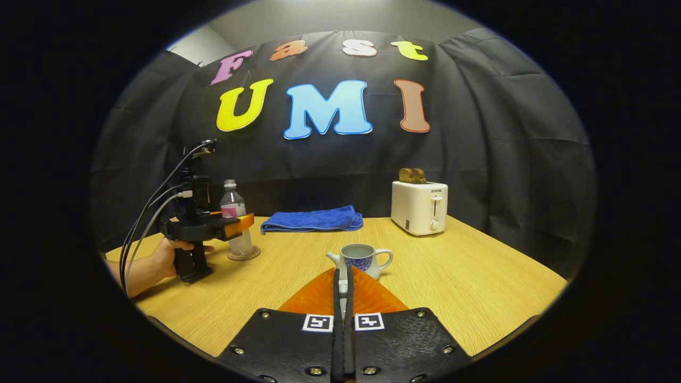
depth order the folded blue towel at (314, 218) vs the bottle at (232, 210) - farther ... the folded blue towel
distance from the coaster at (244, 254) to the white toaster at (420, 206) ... 47.8 centimeters
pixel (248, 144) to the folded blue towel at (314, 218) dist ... 46.4 centimeters
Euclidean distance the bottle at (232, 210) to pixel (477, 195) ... 85.8 centimeters
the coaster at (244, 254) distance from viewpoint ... 34.4 centimeters
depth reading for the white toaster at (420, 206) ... 42.7 centimeters
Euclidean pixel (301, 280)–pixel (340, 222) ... 29.3 centimeters
